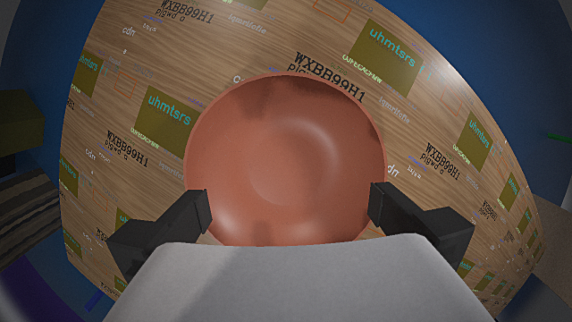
Looking through the camera, the surface at (x=382, y=217) is about 10.2 cm away.
The vector from the surface at (x=363, y=199) to the bowl at (x=285, y=162) has a length of 8.5 cm.
The surface at (x=183, y=47) appears at a camera distance of 18.1 cm.
